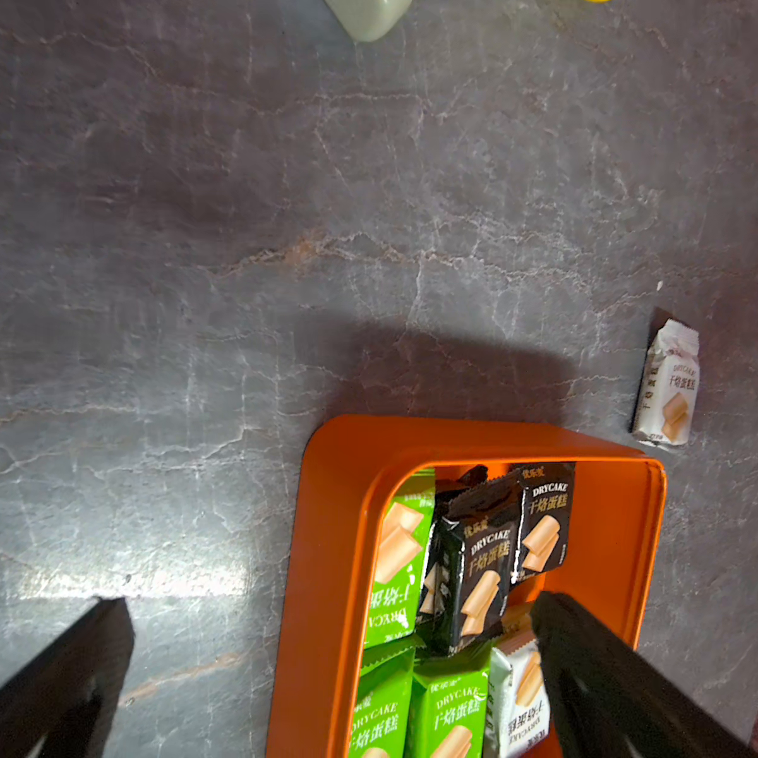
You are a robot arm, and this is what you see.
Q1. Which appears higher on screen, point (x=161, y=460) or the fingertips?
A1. point (x=161, y=460)

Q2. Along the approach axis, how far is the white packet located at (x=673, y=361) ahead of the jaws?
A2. 207 mm

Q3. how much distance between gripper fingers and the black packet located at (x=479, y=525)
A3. 117 mm

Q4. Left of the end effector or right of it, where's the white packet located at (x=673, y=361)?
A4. right

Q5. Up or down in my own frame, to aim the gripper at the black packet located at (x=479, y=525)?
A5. down

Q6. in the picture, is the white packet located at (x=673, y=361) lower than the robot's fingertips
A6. no

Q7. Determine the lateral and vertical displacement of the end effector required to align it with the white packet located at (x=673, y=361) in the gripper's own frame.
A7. right: 238 mm and down: 38 mm

